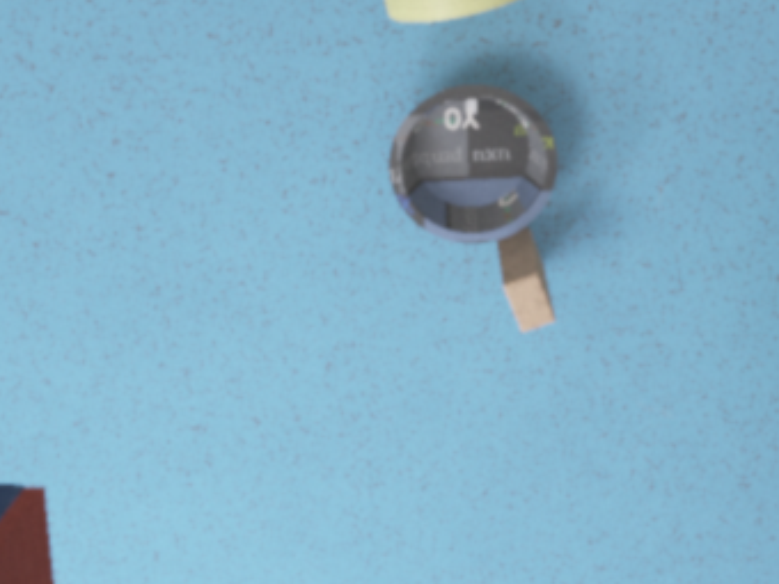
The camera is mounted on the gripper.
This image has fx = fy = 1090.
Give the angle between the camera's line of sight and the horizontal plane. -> 62°
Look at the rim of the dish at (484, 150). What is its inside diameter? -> 0.06 m
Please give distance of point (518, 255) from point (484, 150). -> 0.04 m
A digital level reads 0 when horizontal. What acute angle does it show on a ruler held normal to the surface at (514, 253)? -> 0°
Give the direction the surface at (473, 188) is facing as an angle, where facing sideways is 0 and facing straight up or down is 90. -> 90°
